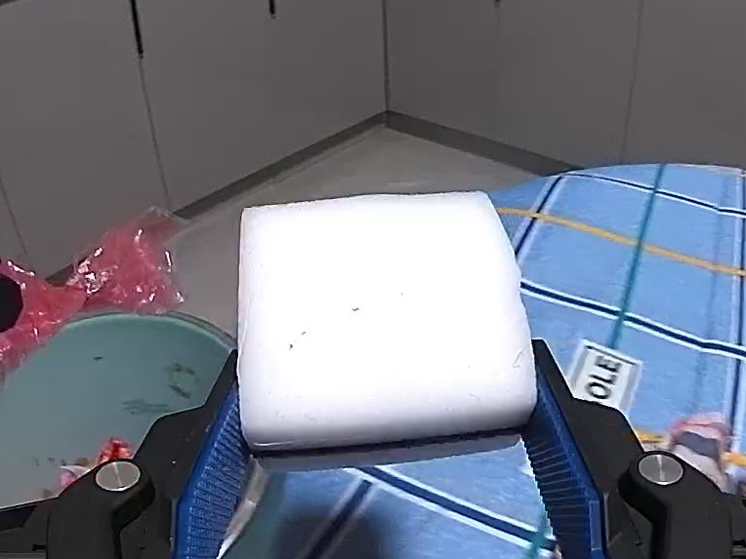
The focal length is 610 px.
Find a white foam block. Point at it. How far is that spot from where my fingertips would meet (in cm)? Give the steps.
Where the fingertips would meet: pixel (385, 374), depth ≈ 12.9 cm
White foam block: pixel (380, 314), depth ≈ 11.1 cm
Ahead = object depth − fingertip depth = 11.1 − 12.9 = -1.8 cm
Right of the fingertips ≈ -0.1 cm
Down from the fingertips ≈ -1.7 cm
Straight-line distance = √(ahead² + right² + down²) = √((-1.8)² + (-0.1)² + (-1.7)²) = 2.5 cm
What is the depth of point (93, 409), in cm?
39.0
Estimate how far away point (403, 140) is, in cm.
196.2
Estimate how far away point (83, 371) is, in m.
0.379
